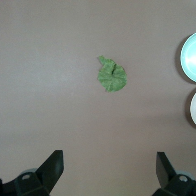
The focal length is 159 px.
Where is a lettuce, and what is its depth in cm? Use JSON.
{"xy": [112, 76], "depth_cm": 61.1}
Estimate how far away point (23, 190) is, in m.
0.089
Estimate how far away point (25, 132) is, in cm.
62.5
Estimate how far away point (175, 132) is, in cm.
64.5
